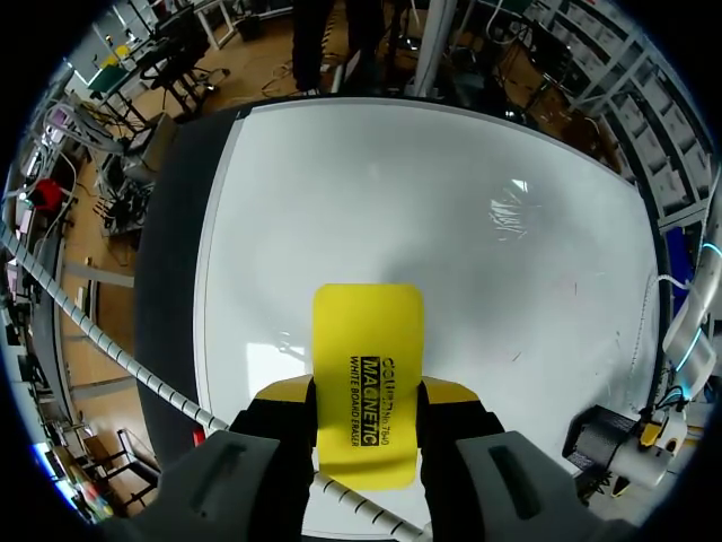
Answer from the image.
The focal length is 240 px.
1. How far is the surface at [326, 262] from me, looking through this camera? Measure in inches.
Around 8.5 inches.
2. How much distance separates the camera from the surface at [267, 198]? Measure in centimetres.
Around 22.4 centimetres.
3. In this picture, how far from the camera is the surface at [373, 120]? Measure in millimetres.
Around 240 millimetres.
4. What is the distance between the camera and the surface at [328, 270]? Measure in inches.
Around 8.4 inches.
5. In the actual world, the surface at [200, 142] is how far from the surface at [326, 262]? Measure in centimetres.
Around 27.5 centimetres.
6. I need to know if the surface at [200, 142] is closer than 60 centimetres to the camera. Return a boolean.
True
